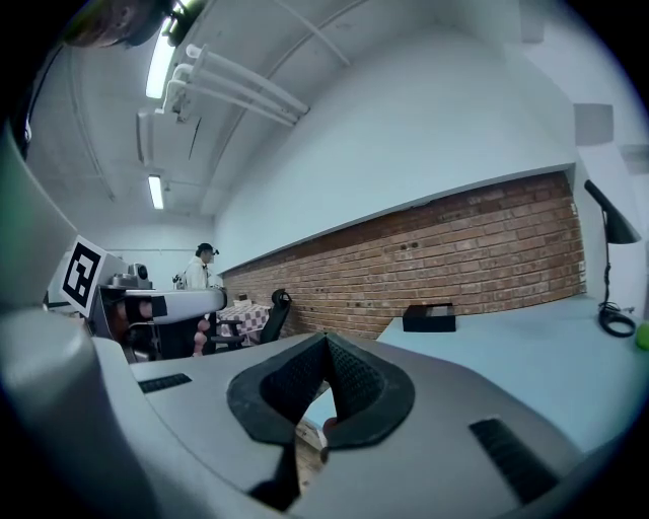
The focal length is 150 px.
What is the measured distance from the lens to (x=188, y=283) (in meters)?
1.34

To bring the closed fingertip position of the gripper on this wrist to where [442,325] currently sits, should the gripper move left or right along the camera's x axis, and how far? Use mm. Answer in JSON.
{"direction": "right", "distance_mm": 538}

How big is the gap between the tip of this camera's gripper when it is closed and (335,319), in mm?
1224

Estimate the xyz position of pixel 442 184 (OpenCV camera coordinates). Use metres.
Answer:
(0.574, -0.368, 0.610)

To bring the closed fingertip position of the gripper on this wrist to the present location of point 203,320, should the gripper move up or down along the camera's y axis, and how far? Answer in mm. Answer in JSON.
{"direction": "down", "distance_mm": 21}

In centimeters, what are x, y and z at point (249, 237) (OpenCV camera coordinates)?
(-108.2, -29.6, 199.9)

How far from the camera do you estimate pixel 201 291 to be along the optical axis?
0.415ft

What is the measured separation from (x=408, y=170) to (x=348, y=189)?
1.301 feet

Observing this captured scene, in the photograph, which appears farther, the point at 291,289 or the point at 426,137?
the point at 291,289

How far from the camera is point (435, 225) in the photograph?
76.0cm

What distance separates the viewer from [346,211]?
0.99 m

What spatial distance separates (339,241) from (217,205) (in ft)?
12.23

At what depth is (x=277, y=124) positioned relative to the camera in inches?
64.19

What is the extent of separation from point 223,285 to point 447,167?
4.72 metres

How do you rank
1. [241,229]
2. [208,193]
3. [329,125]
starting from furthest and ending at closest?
[208,193], [241,229], [329,125]

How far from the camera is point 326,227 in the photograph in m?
1.10

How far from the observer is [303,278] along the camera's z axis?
4.853 feet

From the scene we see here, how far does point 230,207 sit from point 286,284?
7.280ft

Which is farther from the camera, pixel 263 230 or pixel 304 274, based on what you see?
pixel 263 230

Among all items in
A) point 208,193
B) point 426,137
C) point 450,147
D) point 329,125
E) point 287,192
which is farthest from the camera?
point 208,193

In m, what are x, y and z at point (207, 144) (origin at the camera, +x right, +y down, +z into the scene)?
(-1.873, -1.792, 1.685)

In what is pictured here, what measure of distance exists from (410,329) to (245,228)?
7.571ft

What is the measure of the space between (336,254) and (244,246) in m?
1.60

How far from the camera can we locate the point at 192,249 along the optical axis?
3.25 m

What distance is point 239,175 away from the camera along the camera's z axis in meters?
2.41

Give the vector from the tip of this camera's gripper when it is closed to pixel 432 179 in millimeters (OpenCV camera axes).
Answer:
(544, -456, 533)

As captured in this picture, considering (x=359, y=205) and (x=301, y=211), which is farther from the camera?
(x=301, y=211)
